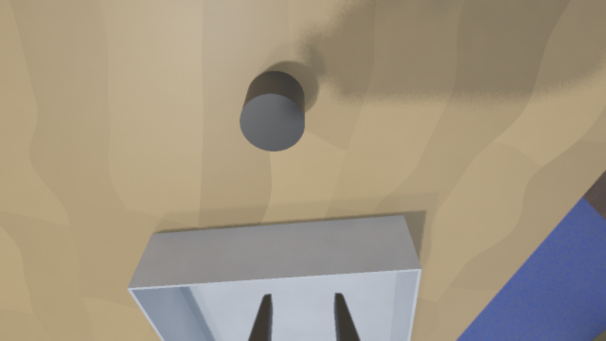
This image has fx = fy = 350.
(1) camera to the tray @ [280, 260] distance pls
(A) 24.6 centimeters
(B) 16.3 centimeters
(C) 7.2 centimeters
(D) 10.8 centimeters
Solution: A
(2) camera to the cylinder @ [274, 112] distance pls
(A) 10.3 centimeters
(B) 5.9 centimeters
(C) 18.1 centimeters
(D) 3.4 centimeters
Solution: C
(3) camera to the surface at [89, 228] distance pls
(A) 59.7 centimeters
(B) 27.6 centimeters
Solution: B
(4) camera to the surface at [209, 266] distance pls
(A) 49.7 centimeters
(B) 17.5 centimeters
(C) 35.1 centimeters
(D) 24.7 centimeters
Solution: D
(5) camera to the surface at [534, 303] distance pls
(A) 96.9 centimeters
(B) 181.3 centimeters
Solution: B
